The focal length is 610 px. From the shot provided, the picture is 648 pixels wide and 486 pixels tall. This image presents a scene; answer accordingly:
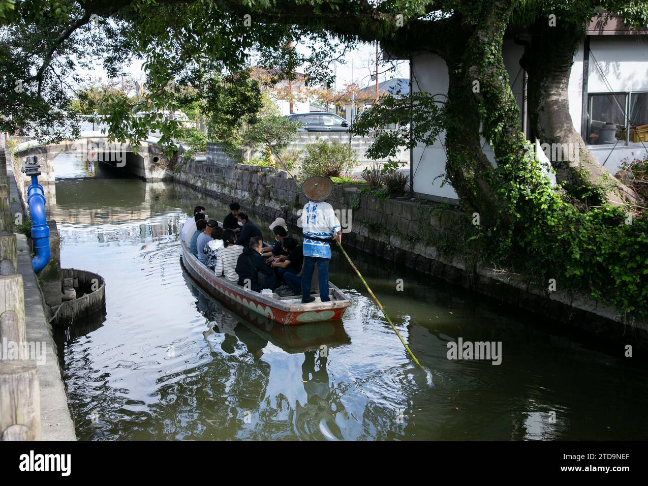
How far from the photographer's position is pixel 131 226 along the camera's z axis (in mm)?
18877

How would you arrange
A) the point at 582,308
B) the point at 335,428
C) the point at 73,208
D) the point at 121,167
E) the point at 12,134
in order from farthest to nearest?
the point at 121,167, the point at 73,208, the point at 12,134, the point at 582,308, the point at 335,428

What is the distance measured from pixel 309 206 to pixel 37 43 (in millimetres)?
7502

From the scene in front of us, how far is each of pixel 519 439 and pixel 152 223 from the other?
15.3 m

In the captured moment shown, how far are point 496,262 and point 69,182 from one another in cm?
2844

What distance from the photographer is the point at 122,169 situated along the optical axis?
3866 centimetres

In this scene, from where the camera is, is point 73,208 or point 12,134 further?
point 73,208

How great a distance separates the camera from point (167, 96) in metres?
10.1

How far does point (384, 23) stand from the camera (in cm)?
979

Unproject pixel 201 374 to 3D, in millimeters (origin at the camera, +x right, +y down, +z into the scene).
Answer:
(-1524, 1635, 7645)

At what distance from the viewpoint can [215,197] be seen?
2561 centimetres

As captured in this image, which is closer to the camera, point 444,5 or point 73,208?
point 444,5

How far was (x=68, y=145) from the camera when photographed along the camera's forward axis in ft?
96.3

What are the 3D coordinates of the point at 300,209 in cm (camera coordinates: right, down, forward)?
(-70, -102, 1850)

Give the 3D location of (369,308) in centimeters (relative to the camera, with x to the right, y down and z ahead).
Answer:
(78, 111, 1047)

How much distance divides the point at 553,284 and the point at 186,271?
24.0ft

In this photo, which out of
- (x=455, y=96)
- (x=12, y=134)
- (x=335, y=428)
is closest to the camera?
(x=335, y=428)

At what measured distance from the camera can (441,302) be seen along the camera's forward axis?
35.1 feet

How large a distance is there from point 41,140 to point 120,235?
3892mm

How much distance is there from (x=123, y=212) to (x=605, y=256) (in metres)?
17.7

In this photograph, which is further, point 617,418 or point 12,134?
point 12,134

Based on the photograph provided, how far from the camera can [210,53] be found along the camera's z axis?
34.3 ft

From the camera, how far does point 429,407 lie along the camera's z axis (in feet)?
21.7
